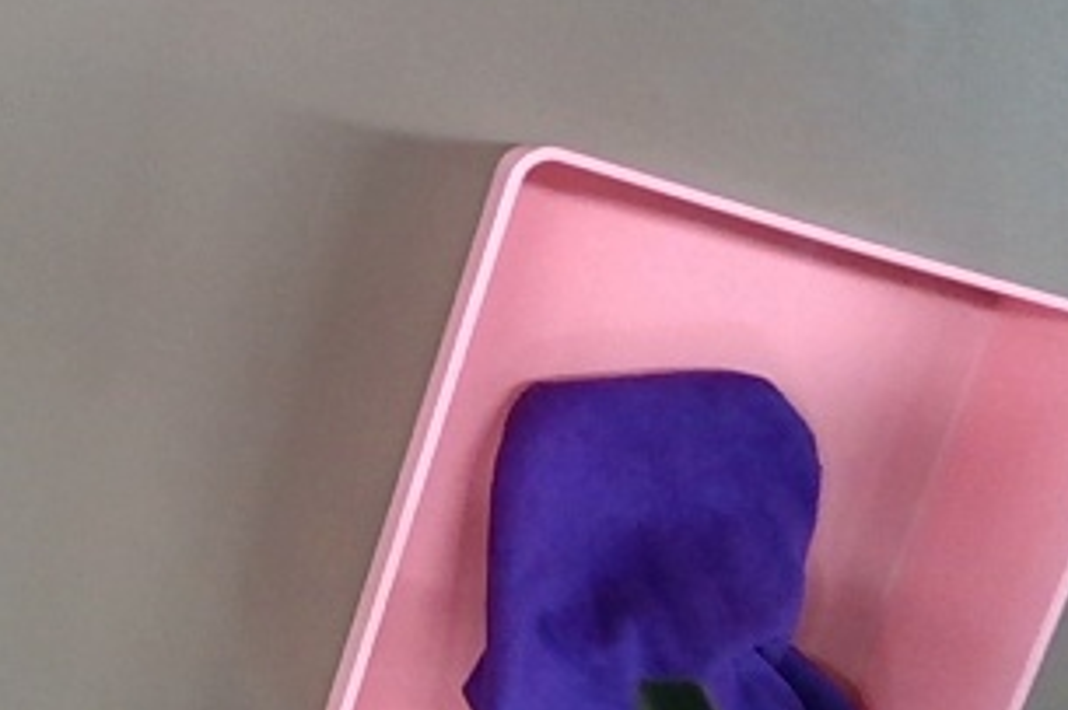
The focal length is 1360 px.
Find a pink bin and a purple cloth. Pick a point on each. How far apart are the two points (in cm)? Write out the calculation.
Pink bin: pixel (971, 403), depth ~ 57.6 cm
Purple cloth: pixel (653, 491), depth ~ 57.8 cm
Gap in the image plane ~ 14.1 cm
Depth gap = 57.8 - 57.6 = 0.2 cm
Distance = sqrt(gap in the image plane**2 + depth gap**2) = sqrt(14.1**2 + 0.2**2) = 14.1 cm
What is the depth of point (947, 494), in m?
0.58
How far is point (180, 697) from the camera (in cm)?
60.4
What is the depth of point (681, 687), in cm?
14.4
